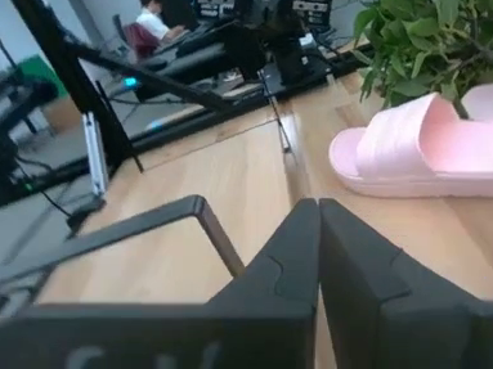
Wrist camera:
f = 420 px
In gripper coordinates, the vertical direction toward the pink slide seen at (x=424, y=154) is down.
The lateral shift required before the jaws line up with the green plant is 160 mm right.
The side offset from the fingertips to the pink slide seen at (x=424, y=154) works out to 111 mm right.
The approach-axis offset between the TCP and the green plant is 332 mm.
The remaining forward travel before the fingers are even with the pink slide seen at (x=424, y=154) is 236 mm.
